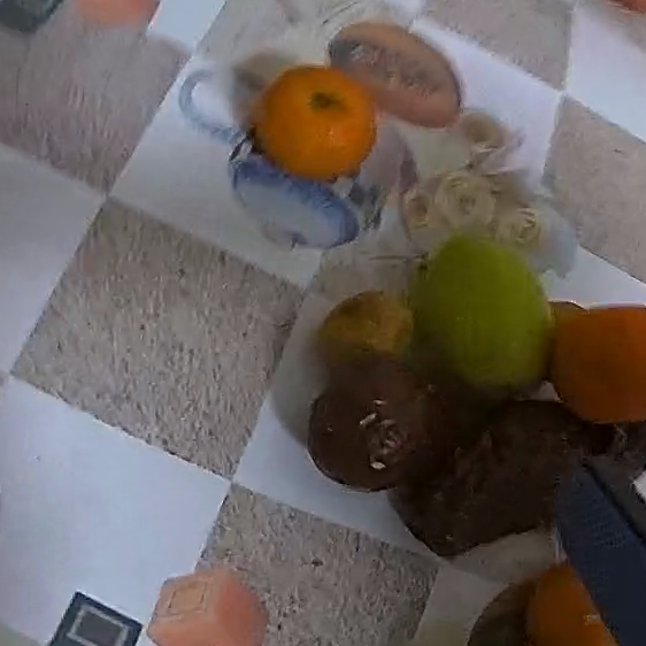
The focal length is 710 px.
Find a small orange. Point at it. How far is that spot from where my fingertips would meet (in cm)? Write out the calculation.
Where the fingertips would meet: at (269, 437), depth ≈ 13.1 cm
Small orange: at (313, 122), depth ≈ 20.8 cm
Forward = object depth - fingertip depth = 20.8 - 13.1 = 7.7 cm
Right of the fingertips ≈ 1.3 cm
Down from the fingertips ≈ -7.4 cm
Total distance = sqrt(forward^2 + right^2 + down^2) = sqrt(7.7^2 + 1.3^2 + (-7.4)^2) = 10.8 cm
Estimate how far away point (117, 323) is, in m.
0.198
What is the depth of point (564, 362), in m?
0.179
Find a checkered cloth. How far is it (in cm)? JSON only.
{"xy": [0, 199], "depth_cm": 20.3}
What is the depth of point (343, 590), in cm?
18.2
